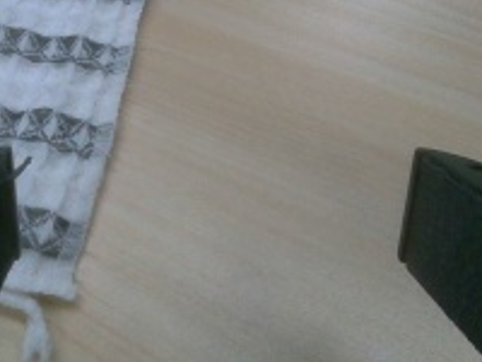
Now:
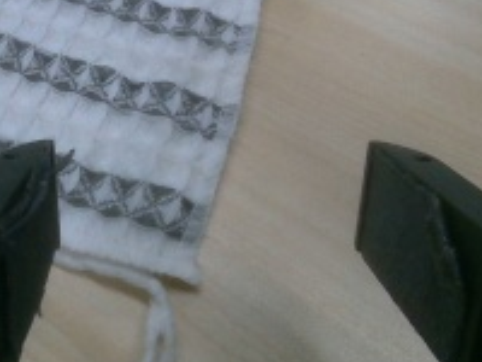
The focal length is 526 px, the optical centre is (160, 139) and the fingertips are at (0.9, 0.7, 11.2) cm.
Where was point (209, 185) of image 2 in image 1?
[85, 202]
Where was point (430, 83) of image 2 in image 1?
[317, 89]
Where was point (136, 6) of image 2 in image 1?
[17, 39]
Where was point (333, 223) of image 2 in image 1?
[220, 231]
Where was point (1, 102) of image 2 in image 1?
out of view
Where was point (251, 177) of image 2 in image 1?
[131, 191]
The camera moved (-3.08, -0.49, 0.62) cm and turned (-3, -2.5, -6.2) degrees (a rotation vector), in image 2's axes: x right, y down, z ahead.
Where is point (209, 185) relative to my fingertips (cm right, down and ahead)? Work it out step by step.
In image 1: (85, 202)
Lens distortion: small
With the camera's turn undone = (85, 202) rotated by (3, 2.5, 6.2) degrees = (104, 167)
Parallax in x = 104 - 209 = -105 px
Pixels from centre = 104 - 160 = -56 px
Depth = (focal length * move right - pixels from centre * move ahead) / parallax = (526 * (-3.08) - (-56) * 0.62) / (-105) = (-1620.08 - (-34.72)) / (-105) = -1585.36 / (-105) = 15.1 cm
Right of the camera = (x - centre x) * depth / focal length = (209 - 160) * 15.1 / 526 = 1.4 cm
Down from the camera = (y - centre y) * depth / focal length = (185 - 139) * 15.1 / 526 = 1.3 cm
Offset = (right, down, depth) - fingertips = (1.4, 1.3, 15.1) - (0.9, 0.7, 11.2) = (0.5, 0.6, 3.9) cm
Would closing now pinch that exact spot? no
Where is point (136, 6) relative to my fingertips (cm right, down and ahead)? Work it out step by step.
In image 1: (17, 39)
Lens distortion: small
With the camera's turn undone = (17, 39) rotated by (3, 2.5, 6.2) degrees = (53, -2)
Parallax in x = 53 - 136 = -83 px
Pixels from centre = 53 - 160 = -107 px
Depth = (focal length * move right - pixels from centre * move ahead) / parallax = (526 * (-3.08) - (-107) * 0.62) / (-83) = (-1620.08 - (-66.34)) / (-83) = -1553.74 / (-83) = 18.7 cm
Right of the camera = (x - centre x) * depth / focal length = (136 - 160) * 18.7 / 526 = -0.9 cm
Down from the camera = (y - centre y) * depth / focal length = (6 - 139) * 18.7 / 526 = -4.7 cm
Offset = (right, down, depth) - fingertips = (-0.9, -4.7, 18.7) - (0.9, 0.7, 11.2) = (-1.8, -5.4, 7.5) cm
Would closing now pinch that exact spot? no
